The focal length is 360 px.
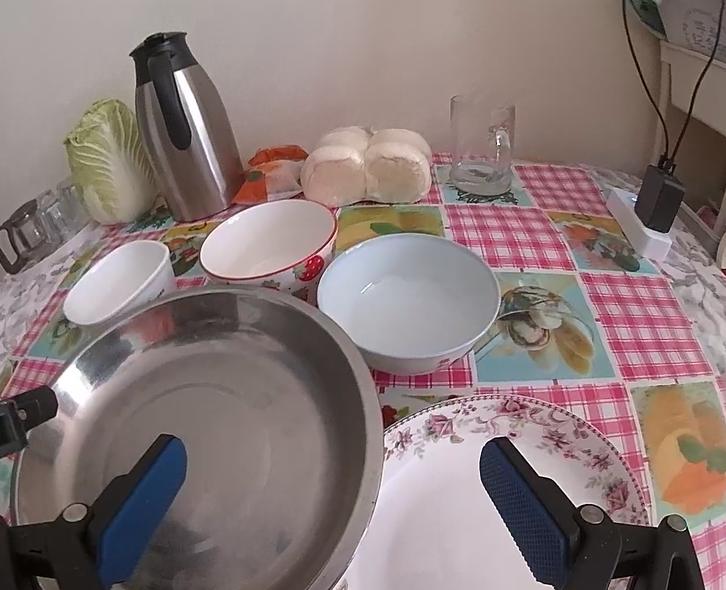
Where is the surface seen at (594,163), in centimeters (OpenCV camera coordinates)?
(43.0, -25.3, 51.9)

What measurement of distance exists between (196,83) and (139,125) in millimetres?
100

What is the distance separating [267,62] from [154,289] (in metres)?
0.438

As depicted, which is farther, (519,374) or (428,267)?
(428,267)

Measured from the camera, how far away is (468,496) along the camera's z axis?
16.2 cm

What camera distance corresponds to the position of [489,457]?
9.7 centimetres

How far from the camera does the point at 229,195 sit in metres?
0.454

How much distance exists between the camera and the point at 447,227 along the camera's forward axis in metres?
0.355

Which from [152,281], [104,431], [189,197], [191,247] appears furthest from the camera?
[189,197]

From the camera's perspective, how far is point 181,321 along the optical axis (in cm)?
22.7

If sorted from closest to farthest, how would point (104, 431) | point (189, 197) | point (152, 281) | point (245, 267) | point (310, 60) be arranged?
point (104, 431) < point (152, 281) < point (245, 267) < point (189, 197) < point (310, 60)

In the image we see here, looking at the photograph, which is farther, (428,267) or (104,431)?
(428,267)

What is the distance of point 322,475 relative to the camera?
6.20 inches

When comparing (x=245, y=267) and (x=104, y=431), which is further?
(x=245, y=267)

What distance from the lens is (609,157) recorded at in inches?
19.88

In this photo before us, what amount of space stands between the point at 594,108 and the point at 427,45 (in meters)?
0.305

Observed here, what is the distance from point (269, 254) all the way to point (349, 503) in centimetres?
23.2

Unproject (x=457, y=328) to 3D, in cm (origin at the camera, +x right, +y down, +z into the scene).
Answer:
(6.1, 2.0, 22.0)

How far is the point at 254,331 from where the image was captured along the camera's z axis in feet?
0.724

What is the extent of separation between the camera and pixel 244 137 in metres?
0.557

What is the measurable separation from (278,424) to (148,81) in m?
0.438

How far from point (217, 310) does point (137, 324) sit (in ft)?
0.209

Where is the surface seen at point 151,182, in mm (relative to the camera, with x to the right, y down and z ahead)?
(-334, -192, 477)
